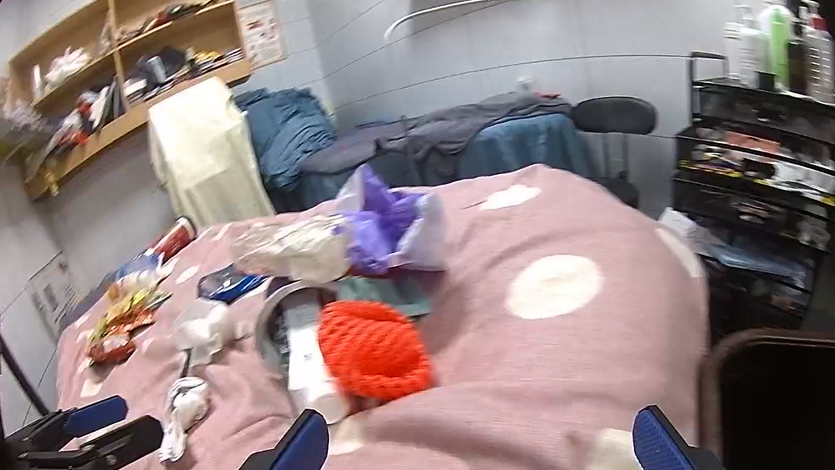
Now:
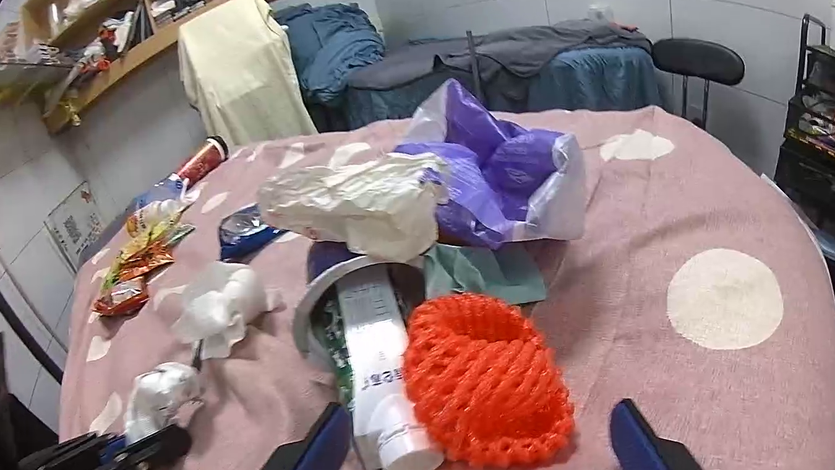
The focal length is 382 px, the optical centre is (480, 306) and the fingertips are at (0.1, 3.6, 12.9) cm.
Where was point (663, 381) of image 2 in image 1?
[497, 345]
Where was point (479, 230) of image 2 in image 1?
[372, 263]
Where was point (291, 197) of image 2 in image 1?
[254, 248]
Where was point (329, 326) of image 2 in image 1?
[277, 331]
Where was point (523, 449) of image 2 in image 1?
[391, 383]
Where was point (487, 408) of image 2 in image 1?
[368, 360]
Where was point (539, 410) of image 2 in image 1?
[402, 360]
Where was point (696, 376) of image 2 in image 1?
[519, 337]
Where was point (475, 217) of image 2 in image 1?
[371, 255]
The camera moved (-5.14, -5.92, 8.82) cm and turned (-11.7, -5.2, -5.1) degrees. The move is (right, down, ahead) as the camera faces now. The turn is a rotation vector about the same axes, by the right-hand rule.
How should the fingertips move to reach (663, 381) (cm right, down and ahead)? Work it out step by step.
In image 1: (497, 345)
Lens distortion: too large to triangulate
Estimated depth ≈ 16.3 cm
Right of the camera ≈ 8.6 cm
Down from the camera ≈ 3.5 cm
From the fingertips = (right, down, depth) - fingertips = (8.6, 3.5, 16.3) - (0.1, 3.6, 12.9) = (8.5, -0.1, 3.4) cm
Between the fingers? no
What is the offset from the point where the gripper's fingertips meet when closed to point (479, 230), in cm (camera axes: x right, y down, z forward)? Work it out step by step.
In image 1: (372, 263)
Lens distortion: small
With the camera's turn undone = (372, 263) rotated by (11.7, 5.2, 5.1) degrees = (412, 175)
Shift in x = 412 - 479 = -67 px
Pixels from centre = 412 - 480 = -68 px
Depth = (focal length · move right - pixels from centre · move ahead) / shift = (382 · (-5.14) - (-68) · 8.82) / (-67) = (-1963.48 - (-599.76)) / (-67) = -1363.72 / (-67) = 20.4 cm
Right of the camera = (x - centre x) · depth / focal length = (479 - 480) · 20.4 / 382 = -0.1 cm
Down from the camera = (y - centre y) · depth / focal length = (230 - 306) · 20.4 / 382 = -4.1 cm
From the fingertips = (right, down, depth) - fingertips = (-0.1, -4.1, 20.4) - (0.1, 3.6, 12.9) = (-0.2, -7.7, 7.5) cm
Between the fingers? no
